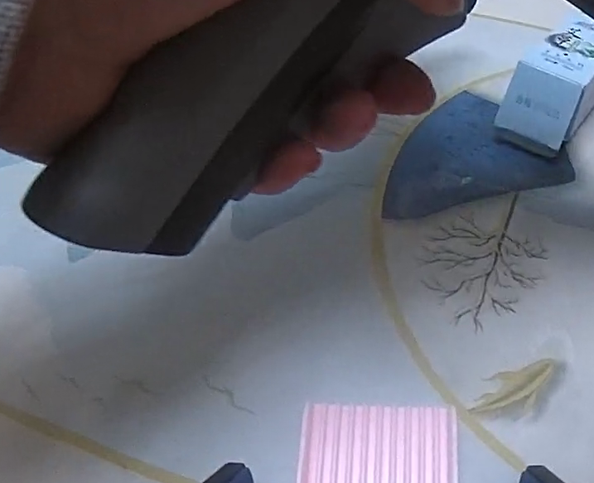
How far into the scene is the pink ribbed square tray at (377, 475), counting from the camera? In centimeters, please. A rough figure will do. 15 centimeters.
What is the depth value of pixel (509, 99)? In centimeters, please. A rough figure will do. 24 centimeters.
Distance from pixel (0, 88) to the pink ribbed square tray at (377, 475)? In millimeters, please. 127 millimeters.
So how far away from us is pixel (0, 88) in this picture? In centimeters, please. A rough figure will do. 10 centimeters.
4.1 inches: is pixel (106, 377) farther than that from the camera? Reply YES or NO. YES.
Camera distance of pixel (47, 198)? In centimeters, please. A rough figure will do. 12 centimeters.
